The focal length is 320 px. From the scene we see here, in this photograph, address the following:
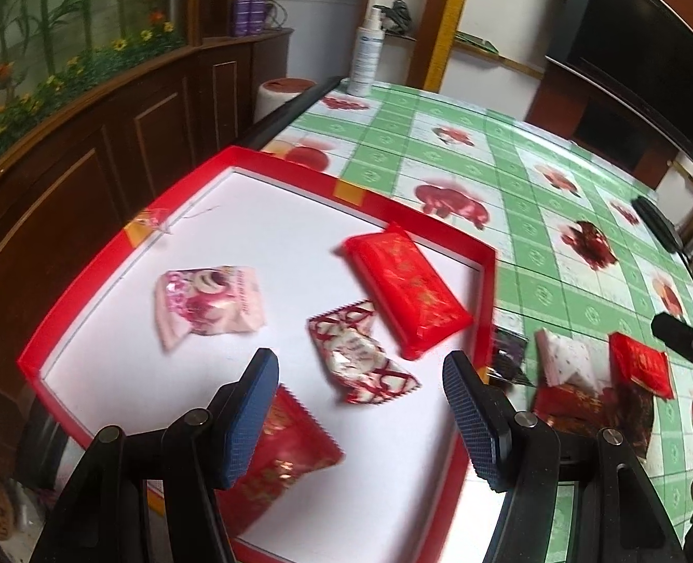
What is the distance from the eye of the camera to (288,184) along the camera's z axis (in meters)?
0.28

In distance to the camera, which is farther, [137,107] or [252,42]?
[252,42]

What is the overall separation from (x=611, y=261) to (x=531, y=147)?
0.31 m

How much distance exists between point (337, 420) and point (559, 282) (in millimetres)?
262

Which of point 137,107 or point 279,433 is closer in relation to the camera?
point 279,433

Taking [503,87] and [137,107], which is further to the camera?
[503,87]

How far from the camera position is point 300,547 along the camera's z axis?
0.12 m

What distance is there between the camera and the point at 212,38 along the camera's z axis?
3.253 feet

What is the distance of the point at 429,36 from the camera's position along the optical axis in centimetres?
107.9

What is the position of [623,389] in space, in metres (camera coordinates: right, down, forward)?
(0.258, 0.103, 0.202)

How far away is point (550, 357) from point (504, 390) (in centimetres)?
5.0

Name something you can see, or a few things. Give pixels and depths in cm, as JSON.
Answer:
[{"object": "glossy red packet", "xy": [408, 296], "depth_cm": 21.0}, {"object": "red-rimmed tray", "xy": [418, 231], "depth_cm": 26.6}]

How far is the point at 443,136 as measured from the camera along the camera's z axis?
1.446ft

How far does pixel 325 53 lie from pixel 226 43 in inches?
22.60

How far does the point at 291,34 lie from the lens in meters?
1.26

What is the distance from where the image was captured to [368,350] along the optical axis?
177 mm

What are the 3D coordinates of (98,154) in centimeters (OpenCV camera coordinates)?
(-72.1, -36.3, 66.3)

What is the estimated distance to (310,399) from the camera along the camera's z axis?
17.3 cm
